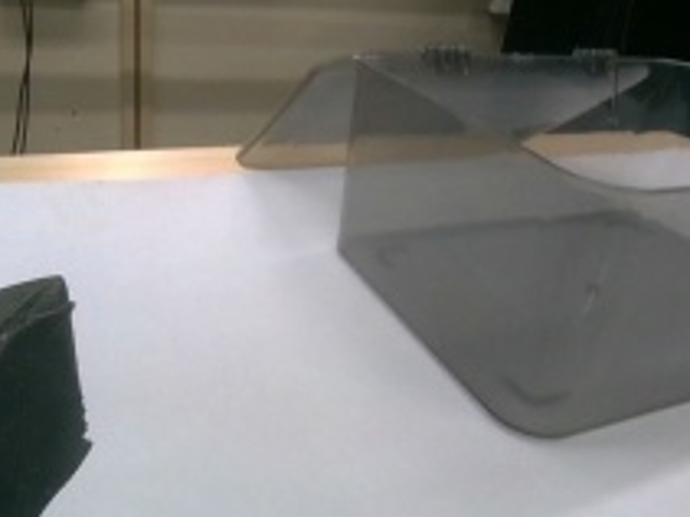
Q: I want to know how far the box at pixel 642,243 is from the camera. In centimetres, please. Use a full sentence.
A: The range from the camera to the box at pixel 642,243 is 22.2 cm.
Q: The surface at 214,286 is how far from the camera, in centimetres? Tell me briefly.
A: The depth of the surface at 214,286 is 31.9 cm.
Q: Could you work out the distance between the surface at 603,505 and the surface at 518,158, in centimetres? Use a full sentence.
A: The actual distance between the surface at 603,505 and the surface at 518,158 is close to 11.7 cm.
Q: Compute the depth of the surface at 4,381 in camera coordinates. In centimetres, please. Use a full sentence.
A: The camera is separated from the surface at 4,381 by 7.3 cm.
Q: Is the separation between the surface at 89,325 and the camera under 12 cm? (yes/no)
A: No
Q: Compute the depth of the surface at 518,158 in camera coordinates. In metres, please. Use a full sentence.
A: The estimated depth of the surface at 518,158 from the camera is 0.233 m.
